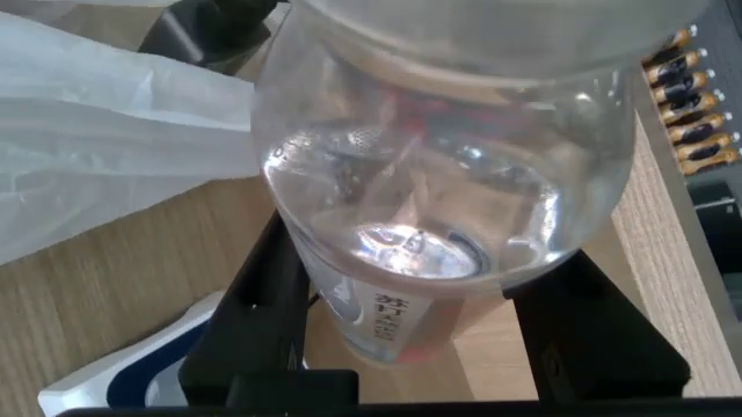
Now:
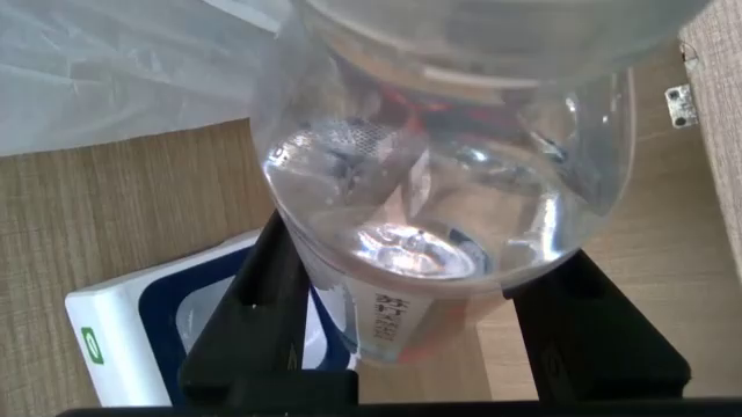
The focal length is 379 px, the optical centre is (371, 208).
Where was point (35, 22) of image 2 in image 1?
out of view
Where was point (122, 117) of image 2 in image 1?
[73, 214]
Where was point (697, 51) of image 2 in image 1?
hidden
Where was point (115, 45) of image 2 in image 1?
[56, 152]
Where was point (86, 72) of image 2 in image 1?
[32, 180]
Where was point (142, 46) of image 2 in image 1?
[82, 147]
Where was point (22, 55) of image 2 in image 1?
out of view
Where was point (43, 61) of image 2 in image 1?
out of view
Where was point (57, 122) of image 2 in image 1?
[10, 233]
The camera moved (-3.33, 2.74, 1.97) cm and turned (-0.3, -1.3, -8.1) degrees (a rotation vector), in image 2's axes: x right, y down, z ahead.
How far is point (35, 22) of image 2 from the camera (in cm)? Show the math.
Match in image 1: out of view, so can't triangulate
Estimated depth ≈ 16.9 cm
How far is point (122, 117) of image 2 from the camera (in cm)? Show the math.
Match in image 1: (73, 214)
Lens distortion: small
Without the rotation = (73, 214) rotated by (0.3, 1.3, 8.1) degrees = (89, 171)
Shift in y = 171 - 117 = 54 px
Pixels from centre = 171 - 208 = -37 px
Depth = (focal length * move down - pixels from centre * move ahead) / shift = (379 * 2.74 - (-37) * 1.97) / 54 = (1038.46 - (-72.89)) / 54 = 1111.35 / 54 = 20.6 cm
